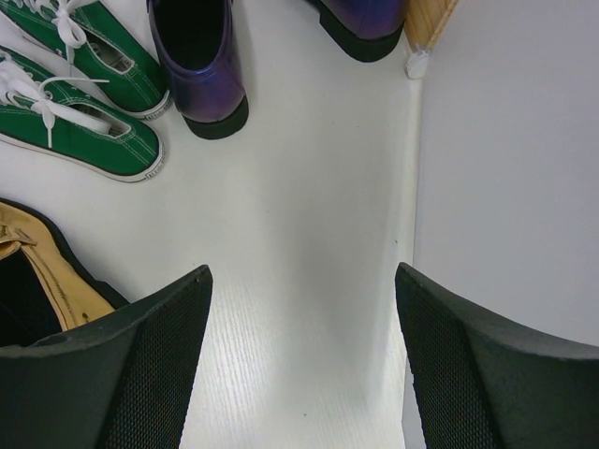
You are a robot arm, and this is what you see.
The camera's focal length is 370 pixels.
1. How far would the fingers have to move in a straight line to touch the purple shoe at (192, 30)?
About 0.309 m.
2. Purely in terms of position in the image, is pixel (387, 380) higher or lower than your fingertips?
Lower.
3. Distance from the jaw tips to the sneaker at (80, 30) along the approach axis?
About 0.276 m.
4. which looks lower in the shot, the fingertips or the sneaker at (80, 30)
The fingertips.
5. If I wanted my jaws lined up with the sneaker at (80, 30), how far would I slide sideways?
Left 0.207 m.
